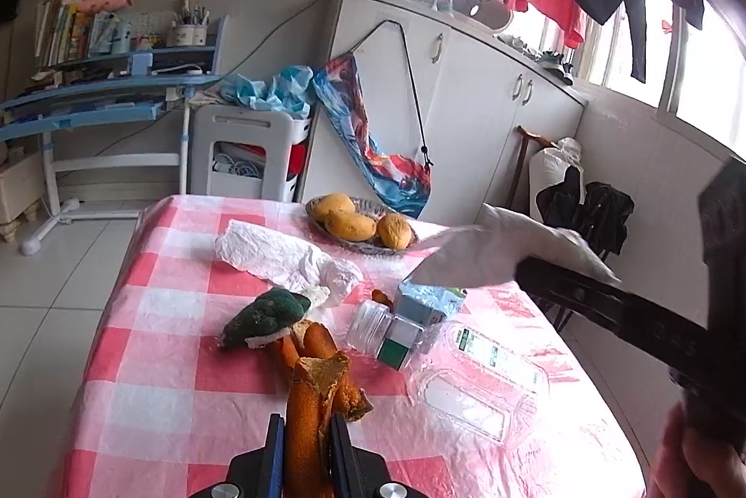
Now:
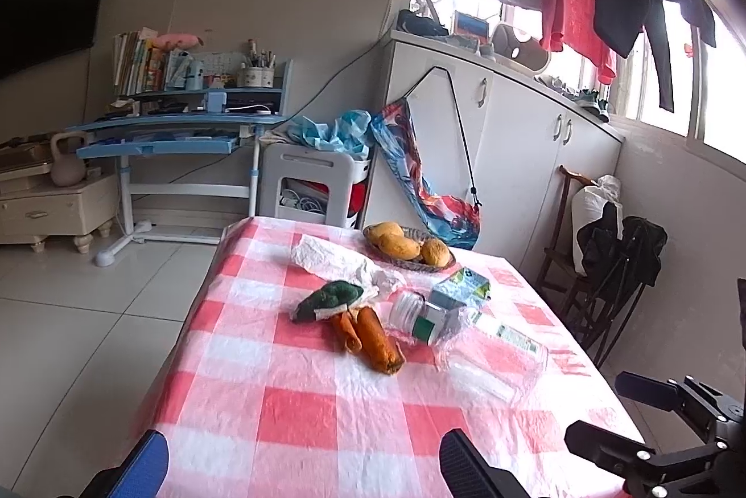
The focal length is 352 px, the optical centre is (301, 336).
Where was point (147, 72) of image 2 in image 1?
[70, 39]
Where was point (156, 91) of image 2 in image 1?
[80, 58]
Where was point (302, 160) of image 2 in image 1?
[236, 122]
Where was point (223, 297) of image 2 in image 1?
[130, 320]
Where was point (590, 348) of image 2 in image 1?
[548, 312]
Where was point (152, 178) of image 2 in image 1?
[78, 152]
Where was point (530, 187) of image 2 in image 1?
[484, 146]
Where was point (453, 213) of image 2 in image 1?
[402, 174]
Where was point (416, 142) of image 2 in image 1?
[362, 99]
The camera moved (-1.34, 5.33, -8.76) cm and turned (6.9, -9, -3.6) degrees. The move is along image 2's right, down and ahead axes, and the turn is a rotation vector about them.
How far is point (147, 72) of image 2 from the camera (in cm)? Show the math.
Same point in image 1: (70, 39)
Lens distortion: too large to triangulate
Estimated depth ≈ 103.2 cm
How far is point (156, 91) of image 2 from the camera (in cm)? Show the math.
Same point in image 1: (80, 58)
Lens distortion: too large to triangulate
Estimated depth ≈ 111.2 cm
